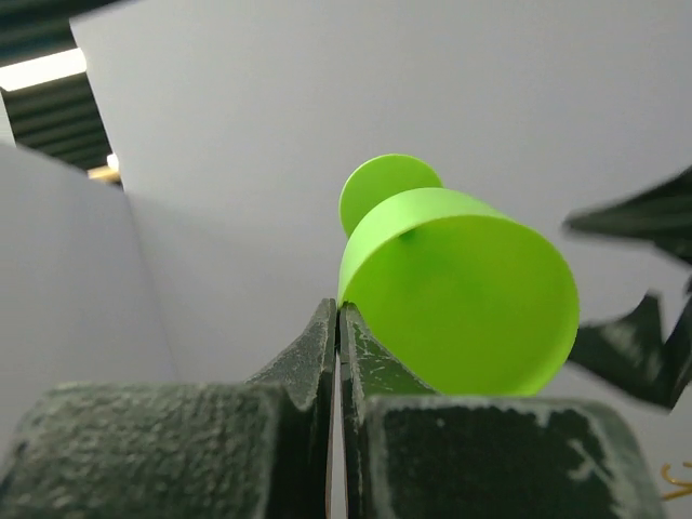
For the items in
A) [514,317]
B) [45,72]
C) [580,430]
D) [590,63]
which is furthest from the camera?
[45,72]

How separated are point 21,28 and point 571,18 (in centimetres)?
157.2

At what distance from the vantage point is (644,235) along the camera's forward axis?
215 millimetres

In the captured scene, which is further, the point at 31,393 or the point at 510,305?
the point at 31,393

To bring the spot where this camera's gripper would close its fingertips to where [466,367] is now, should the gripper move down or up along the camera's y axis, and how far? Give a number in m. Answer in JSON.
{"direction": "down", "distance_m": 0.022}

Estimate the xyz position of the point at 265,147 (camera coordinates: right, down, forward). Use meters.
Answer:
(-0.135, -0.196, 0.721)

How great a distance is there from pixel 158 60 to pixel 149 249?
33.0cm

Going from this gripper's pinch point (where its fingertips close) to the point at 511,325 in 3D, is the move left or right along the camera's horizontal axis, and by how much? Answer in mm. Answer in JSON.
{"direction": "right", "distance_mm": 63}

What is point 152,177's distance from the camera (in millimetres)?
729

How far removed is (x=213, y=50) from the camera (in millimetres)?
726

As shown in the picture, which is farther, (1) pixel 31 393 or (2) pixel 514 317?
(1) pixel 31 393

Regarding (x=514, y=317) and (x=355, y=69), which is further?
(x=355, y=69)

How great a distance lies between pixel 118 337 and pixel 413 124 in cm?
56.1

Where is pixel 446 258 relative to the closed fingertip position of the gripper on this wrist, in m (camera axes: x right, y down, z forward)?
(0.044, -0.020, 0.039)

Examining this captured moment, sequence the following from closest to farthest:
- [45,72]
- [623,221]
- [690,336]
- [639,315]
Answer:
[623,221], [690,336], [639,315], [45,72]

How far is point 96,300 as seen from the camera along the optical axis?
565 millimetres

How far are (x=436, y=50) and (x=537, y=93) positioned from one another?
186 mm

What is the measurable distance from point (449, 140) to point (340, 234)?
24.2 centimetres

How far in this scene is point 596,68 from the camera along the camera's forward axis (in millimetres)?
702

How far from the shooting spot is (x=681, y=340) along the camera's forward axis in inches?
10.24

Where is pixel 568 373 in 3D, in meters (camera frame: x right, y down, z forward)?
(0.375, 0.187, 0.705)

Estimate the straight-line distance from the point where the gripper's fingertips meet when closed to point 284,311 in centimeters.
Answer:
58.3

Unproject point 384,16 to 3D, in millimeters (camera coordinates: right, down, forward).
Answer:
(67, -419, 716)

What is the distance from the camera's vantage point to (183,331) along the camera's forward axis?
721mm

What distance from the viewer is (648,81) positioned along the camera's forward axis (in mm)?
698

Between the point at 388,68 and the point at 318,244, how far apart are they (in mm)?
322

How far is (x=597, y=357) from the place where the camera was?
0.893 ft
